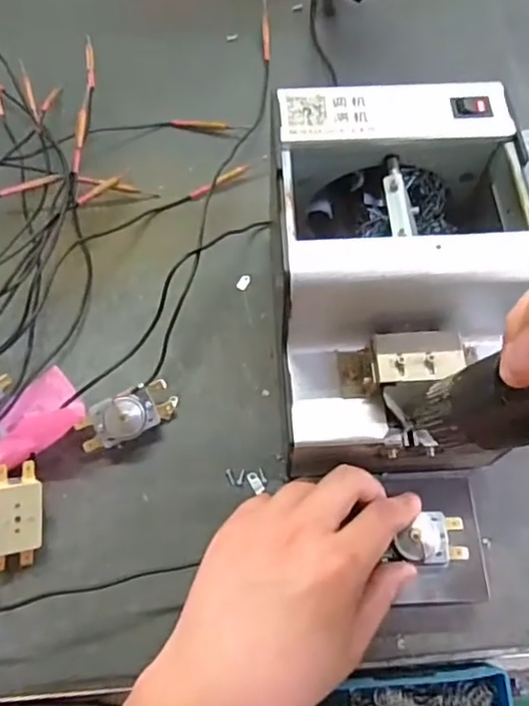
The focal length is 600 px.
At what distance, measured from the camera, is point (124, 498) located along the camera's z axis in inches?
14.70

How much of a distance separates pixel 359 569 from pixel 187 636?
81mm

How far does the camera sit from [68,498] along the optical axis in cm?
37.2

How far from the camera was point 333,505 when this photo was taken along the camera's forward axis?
0.994 feet

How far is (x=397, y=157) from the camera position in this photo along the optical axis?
316 mm

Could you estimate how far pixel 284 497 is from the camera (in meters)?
0.313

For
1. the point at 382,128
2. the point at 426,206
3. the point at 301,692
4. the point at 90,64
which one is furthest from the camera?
the point at 90,64

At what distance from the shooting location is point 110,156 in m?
0.477

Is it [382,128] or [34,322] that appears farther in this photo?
[34,322]

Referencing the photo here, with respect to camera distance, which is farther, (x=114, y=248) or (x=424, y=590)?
(x=114, y=248)

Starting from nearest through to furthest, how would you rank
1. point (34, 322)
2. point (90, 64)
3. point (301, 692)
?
point (301, 692) < point (34, 322) < point (90, 64)

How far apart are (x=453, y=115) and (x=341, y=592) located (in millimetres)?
239

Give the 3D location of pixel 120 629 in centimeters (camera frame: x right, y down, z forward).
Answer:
(-8.3, 15.8, 35.6)

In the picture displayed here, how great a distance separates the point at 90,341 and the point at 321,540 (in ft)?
0.722

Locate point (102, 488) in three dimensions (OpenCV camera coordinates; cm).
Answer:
(-9.9, 8.3, 37.5)

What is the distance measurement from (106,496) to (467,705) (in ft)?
0.772

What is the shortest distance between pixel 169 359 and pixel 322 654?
0.212 metres

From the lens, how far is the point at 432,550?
0.327 meters

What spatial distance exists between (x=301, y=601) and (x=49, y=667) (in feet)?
0.573

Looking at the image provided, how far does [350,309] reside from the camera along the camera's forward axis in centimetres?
31.9

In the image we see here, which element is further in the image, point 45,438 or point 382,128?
point 45,438

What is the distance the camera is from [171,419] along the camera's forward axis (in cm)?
39.4

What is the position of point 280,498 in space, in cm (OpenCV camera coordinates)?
(0.8, 7.4, 31.3)
